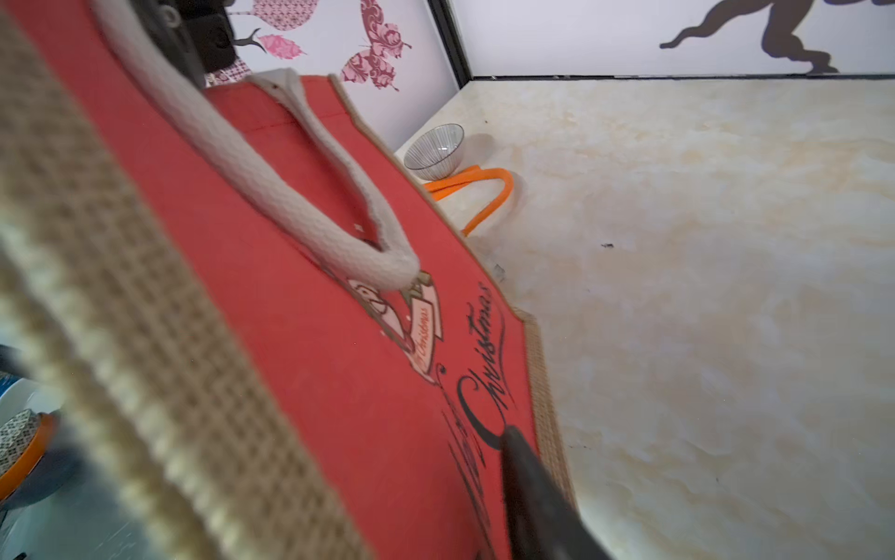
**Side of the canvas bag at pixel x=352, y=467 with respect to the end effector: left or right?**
Left

